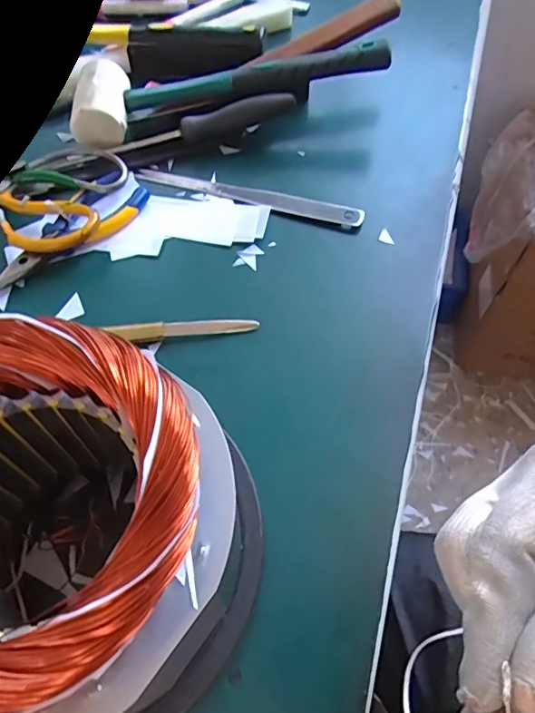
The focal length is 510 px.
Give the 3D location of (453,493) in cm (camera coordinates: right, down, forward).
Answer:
(38.9, 28.5, 105.6)

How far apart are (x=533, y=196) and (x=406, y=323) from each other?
0.668m

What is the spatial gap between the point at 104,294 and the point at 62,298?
0.033 metres

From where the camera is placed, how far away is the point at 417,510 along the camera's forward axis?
1.047 metres

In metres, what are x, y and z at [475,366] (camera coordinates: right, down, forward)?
(0.499, 0.023, 1.214)

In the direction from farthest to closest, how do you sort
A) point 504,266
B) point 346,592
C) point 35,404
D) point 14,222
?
1. point 504,266
2. point 14,222
3. point 346,592
4. point 35,404

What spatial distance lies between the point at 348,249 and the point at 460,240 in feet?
2.901

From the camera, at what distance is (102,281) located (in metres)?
0.395

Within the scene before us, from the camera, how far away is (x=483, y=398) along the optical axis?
46.62 inches

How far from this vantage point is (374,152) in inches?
19.61

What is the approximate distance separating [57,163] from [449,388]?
0.994 meters

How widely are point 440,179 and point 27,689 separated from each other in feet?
1.473

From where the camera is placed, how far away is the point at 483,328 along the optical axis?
1098mm

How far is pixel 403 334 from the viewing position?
0.370 metres

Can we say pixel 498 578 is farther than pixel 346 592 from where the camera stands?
No

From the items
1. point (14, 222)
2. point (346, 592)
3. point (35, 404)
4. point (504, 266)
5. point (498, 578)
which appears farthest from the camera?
point (504, 266)

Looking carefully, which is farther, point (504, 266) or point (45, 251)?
point (504, 266)

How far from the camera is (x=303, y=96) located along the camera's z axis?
1.657 ft

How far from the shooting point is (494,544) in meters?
0.160

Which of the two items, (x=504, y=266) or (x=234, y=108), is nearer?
(x=234, y=108)

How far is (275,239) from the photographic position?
1.343 feet

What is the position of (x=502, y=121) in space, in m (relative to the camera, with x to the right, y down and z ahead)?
(0.475, -0.475, 1.022)

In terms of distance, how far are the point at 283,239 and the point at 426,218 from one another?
12.1 cm
